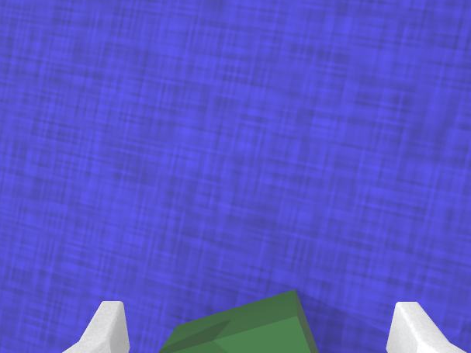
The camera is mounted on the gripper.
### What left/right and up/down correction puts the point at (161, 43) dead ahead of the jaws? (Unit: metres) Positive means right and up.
-0.042, 0.090

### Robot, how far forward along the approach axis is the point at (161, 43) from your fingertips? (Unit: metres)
0.077

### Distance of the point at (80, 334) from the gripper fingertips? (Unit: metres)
0.095

